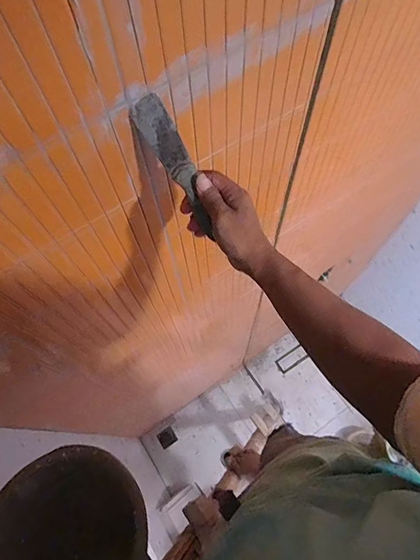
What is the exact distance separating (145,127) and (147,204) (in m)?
0.162

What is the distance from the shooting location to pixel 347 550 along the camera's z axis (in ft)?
0.873

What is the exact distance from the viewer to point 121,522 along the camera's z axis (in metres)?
0.618

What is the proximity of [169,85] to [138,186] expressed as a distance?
5.91 inches

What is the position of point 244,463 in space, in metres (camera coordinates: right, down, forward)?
(0.113, 0.606, 1.294)

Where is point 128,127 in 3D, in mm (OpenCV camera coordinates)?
(-94, -176, 444)

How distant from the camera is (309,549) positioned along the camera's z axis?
29.5 cm

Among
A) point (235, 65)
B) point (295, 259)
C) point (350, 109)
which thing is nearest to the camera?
point (235, 65)

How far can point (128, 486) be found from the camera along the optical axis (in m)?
0.650

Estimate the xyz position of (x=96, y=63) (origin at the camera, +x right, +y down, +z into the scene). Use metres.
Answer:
(-0.107, -0.204, 0.362)

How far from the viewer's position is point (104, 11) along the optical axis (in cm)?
33.0

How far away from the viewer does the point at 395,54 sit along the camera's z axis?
1137mm

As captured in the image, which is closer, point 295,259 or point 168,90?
point 168,90

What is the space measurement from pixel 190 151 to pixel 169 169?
84 millimetres

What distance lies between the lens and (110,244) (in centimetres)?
61.5

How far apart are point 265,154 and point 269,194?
0.447ft

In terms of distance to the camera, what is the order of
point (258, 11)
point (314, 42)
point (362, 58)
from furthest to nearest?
point (362, 58)
point (314, 42)
point (258, 11)

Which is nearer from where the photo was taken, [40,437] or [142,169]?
[142,169]

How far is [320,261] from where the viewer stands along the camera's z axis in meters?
2.064

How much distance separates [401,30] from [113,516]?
133.2 cm

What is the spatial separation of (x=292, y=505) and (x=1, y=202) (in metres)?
0.431

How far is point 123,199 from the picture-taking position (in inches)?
21.57

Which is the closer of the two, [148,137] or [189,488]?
[148,137]
